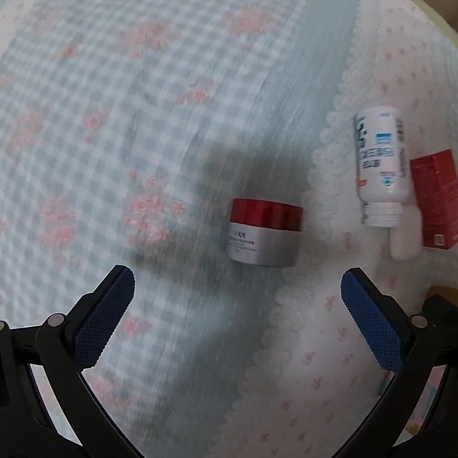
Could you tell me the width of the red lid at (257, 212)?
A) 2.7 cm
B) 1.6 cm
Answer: B)
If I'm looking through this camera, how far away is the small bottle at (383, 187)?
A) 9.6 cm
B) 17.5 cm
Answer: B)
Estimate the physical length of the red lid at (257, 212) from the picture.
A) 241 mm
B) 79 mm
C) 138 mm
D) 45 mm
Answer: D)
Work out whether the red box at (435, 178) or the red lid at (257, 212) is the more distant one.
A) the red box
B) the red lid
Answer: A)
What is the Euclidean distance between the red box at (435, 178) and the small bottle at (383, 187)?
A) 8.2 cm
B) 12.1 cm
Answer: A)
